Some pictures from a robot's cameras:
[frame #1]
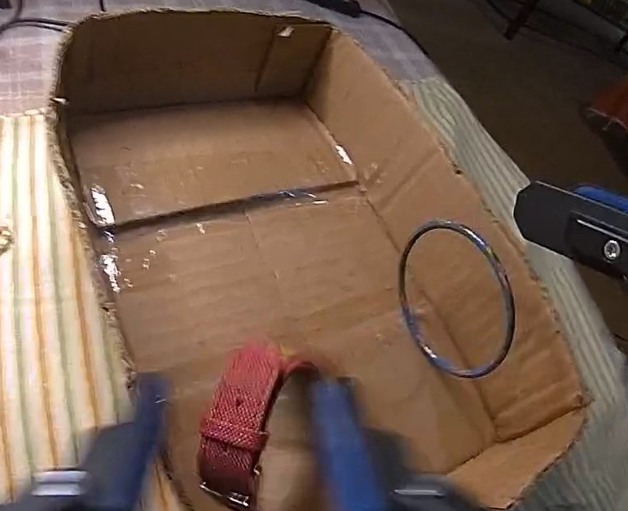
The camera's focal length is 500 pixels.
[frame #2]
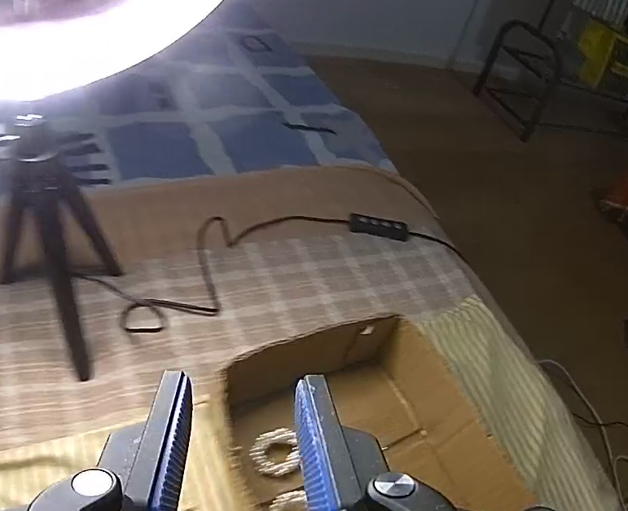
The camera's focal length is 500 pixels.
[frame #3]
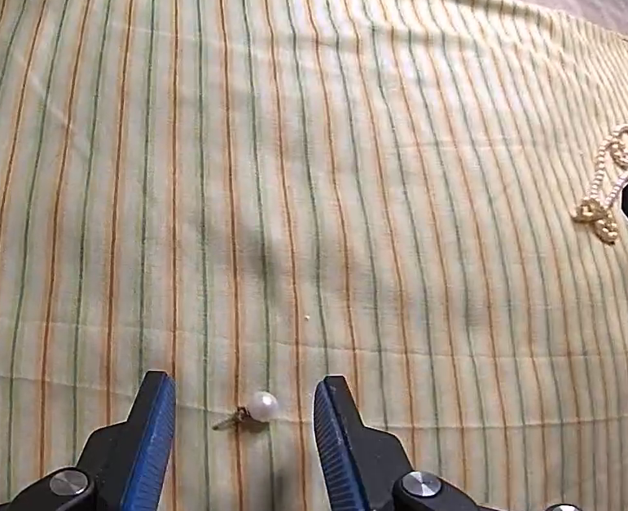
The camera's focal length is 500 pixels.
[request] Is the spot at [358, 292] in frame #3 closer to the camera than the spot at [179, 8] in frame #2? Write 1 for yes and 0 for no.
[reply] 1
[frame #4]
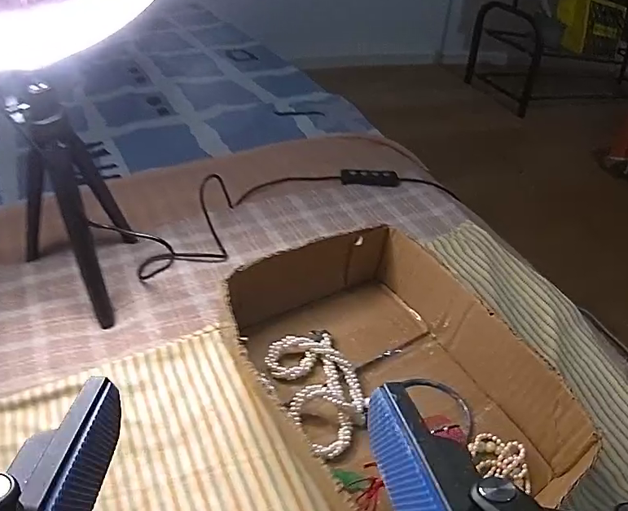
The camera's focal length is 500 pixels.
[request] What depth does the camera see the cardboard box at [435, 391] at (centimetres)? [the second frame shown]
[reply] About 38.0 cm
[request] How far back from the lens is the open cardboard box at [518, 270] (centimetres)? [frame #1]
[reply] About 22.3 cm
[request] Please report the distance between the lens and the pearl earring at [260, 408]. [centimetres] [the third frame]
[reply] About 13.5 cm
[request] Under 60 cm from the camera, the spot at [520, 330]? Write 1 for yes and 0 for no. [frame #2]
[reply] 0
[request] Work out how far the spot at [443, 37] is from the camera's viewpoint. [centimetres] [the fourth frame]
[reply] About 208.7 cm
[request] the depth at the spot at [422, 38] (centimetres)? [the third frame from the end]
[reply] About 194.1 cm
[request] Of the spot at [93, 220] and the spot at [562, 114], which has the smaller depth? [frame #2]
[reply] The spot at [93, 220]
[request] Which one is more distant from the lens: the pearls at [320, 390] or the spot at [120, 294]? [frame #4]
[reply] The spot at [120, 294]
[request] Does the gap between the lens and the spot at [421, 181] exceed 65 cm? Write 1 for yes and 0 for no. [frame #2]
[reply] 1
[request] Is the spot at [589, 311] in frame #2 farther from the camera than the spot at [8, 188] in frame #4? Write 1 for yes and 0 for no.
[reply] 1
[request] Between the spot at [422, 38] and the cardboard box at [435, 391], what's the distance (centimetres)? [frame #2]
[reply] About 189.4 cm
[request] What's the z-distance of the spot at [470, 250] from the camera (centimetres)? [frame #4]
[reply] About 51.3 cm
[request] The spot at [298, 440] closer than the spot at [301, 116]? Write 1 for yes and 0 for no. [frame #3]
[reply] 1
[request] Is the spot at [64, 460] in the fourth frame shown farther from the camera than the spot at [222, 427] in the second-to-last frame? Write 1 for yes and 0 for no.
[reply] 0
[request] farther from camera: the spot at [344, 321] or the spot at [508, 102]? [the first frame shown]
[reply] The spot at [508, 102]
